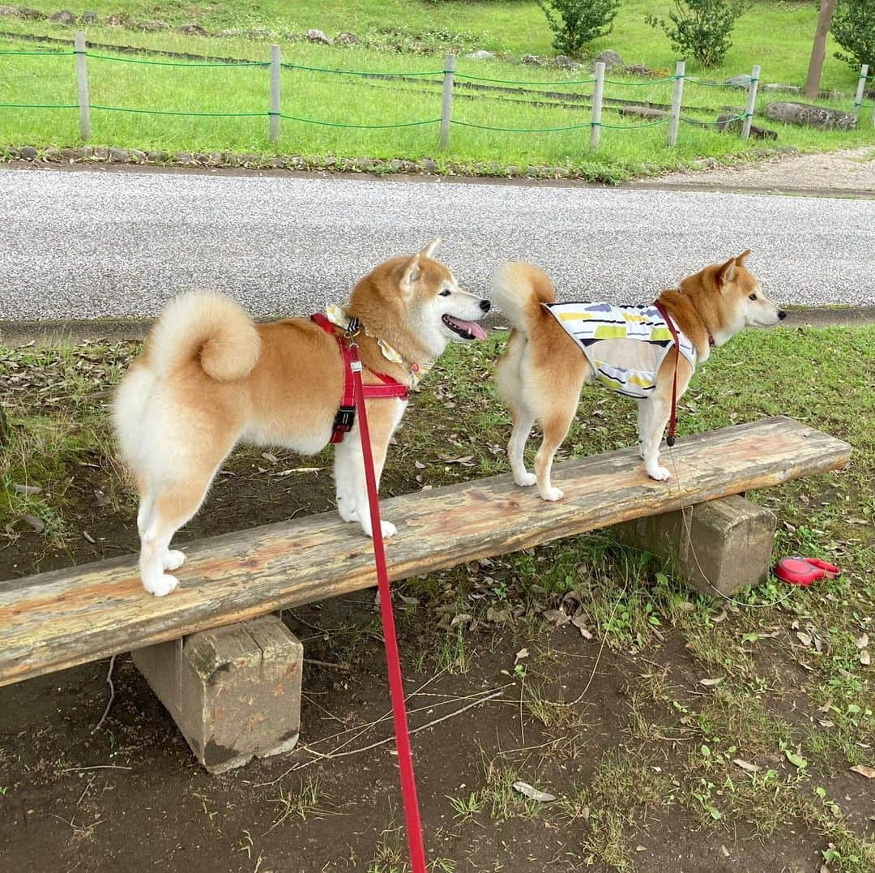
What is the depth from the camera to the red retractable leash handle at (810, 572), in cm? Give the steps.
Opposite edges: (774, 572), (840, 572)
Actual span across the view ~ 32.9 cm
Span in pixels = 840 - 774 = 66 px
Focal length ~ 870 px
Depth = focal length * actual span / span in pixels = 870 * 32.9 / 66 = 433.7 cm
